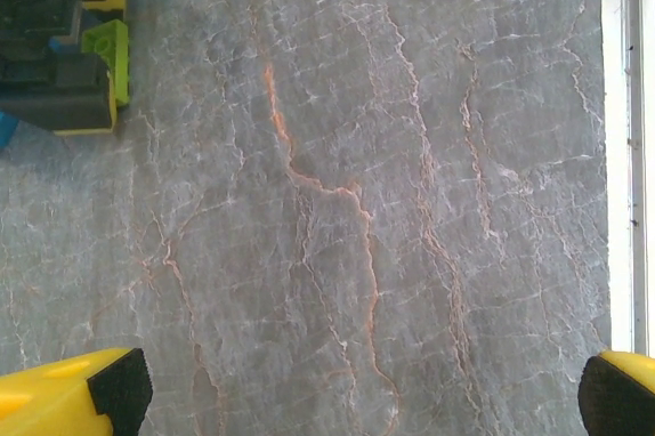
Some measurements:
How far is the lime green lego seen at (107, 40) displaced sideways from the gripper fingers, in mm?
182 left
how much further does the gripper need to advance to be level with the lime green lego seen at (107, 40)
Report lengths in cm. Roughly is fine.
26
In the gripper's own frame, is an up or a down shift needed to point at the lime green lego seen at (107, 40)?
up
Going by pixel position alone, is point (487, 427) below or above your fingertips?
below
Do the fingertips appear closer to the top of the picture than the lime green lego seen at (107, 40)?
no
